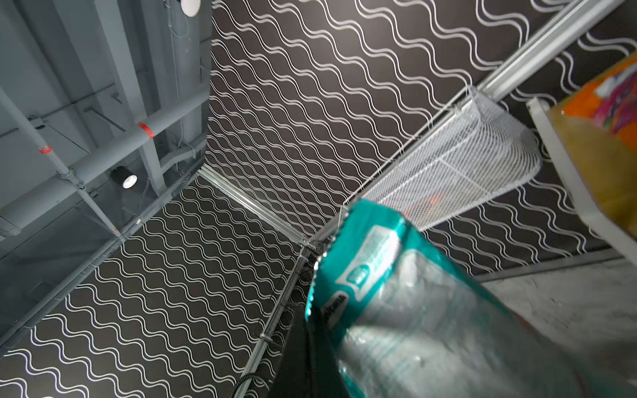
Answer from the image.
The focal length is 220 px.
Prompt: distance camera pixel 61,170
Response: 165.4 cm.

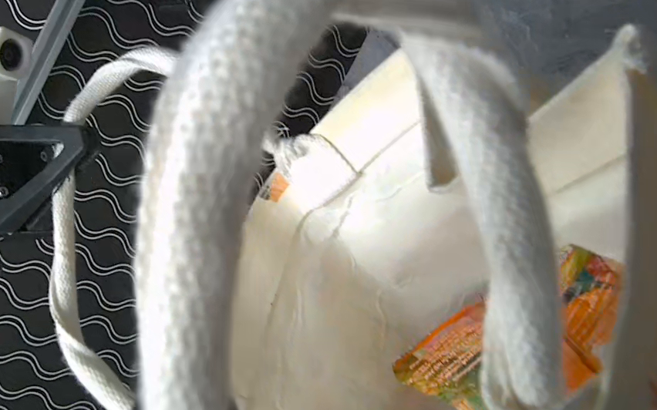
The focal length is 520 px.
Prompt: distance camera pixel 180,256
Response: 7.3 cm.

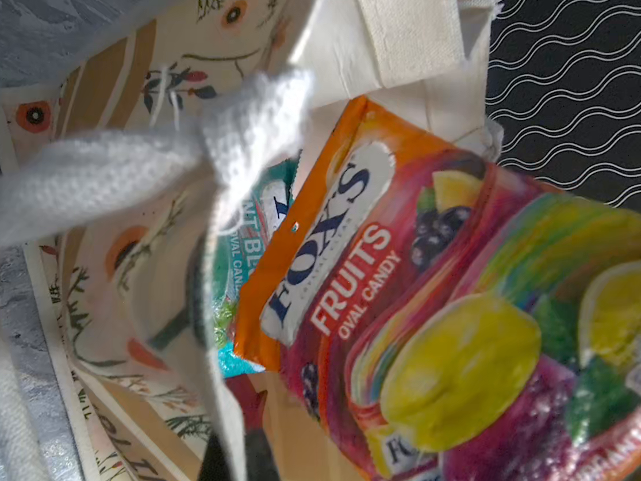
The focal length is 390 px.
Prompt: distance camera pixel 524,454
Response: 11.2 cm.

